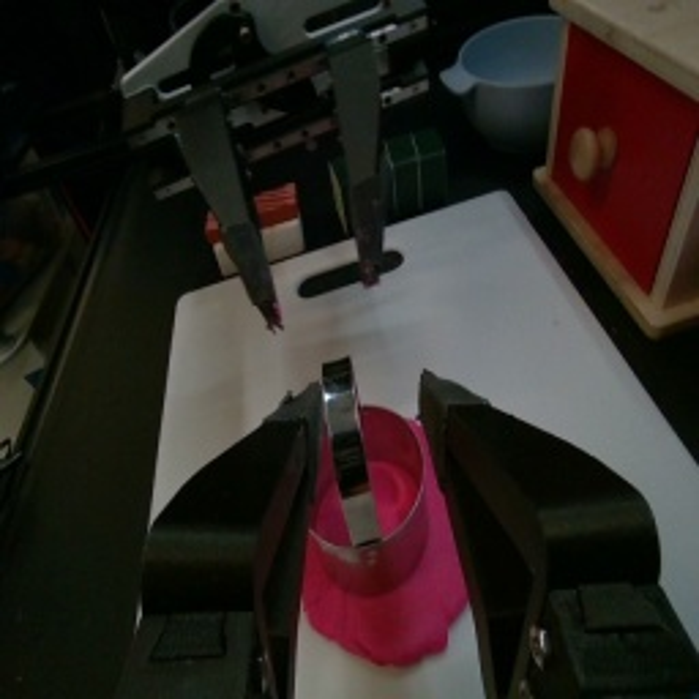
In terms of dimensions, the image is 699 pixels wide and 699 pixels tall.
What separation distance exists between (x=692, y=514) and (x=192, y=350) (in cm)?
30.4

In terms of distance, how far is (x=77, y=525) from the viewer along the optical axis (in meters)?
0.249

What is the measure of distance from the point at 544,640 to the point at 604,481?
0.93 inches

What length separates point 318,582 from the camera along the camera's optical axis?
202 mm

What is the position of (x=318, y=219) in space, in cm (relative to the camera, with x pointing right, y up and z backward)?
(-2.6, 8.9, -39.1)

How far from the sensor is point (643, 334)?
0.819ft

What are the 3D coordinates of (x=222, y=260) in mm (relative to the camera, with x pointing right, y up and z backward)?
(-106, 57, -363)

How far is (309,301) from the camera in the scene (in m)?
0.325

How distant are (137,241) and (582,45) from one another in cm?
40.3

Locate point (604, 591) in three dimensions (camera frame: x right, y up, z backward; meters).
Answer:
(0.043, -0.030, -0.070)

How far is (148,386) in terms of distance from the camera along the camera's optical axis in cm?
30.6

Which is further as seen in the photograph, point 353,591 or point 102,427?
point 102,427

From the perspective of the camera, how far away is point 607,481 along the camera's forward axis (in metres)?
0.077

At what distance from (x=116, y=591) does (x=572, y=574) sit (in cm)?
22.7

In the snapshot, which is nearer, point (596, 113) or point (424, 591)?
point (424, 591)

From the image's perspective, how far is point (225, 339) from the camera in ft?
1.047

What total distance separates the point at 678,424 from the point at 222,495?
23.3 cm

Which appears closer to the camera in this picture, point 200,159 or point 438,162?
point 200,159

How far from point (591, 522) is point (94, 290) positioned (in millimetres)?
431

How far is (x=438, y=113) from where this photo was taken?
1.553ft

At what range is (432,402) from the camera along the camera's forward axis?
5.10 inches
